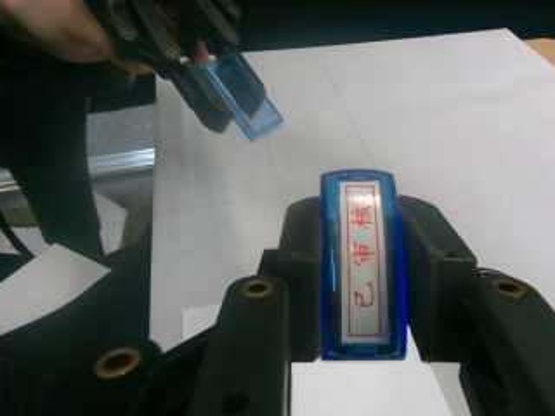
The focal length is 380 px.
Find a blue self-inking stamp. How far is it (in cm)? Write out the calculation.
Location: (363, 260)
Edge pixels: (362, 170), (364, 357)
Size in pixels = sqrt((364 - 362)^2 + (357 - 170)^2) = 187 px
True size: about 4.3 cm
Depth = focal length * true size / size in pixels = 380 * 4.3 / 187 = 8.7 cm
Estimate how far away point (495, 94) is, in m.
0.440
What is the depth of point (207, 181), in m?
0.336
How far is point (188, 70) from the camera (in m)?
0.206
